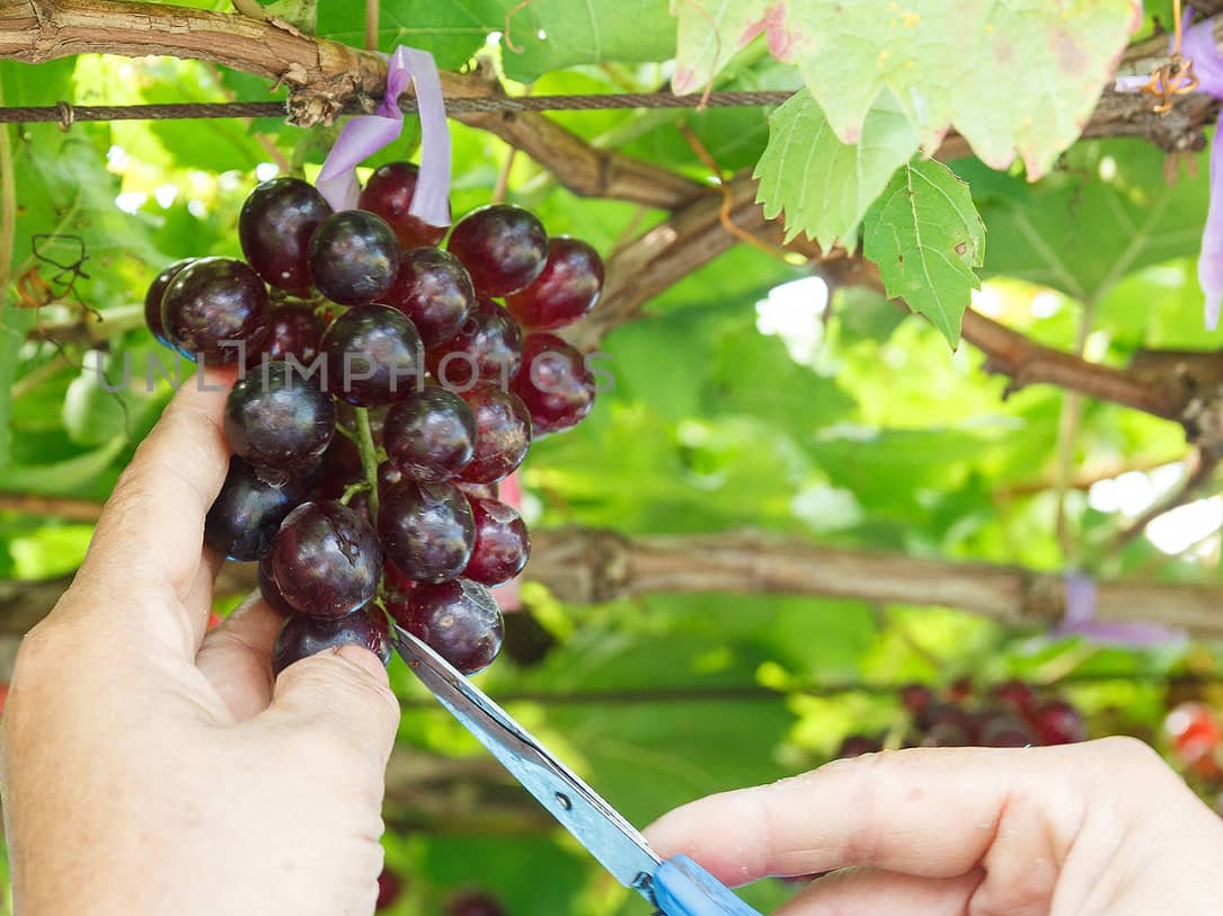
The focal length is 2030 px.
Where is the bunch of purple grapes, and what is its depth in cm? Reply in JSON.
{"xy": [388, 382], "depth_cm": 43.4}
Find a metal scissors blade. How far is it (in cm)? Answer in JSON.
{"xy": [537, 768], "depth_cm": 44.1}
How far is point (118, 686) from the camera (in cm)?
40.2
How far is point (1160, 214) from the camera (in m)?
0.65
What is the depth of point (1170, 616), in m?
0.72
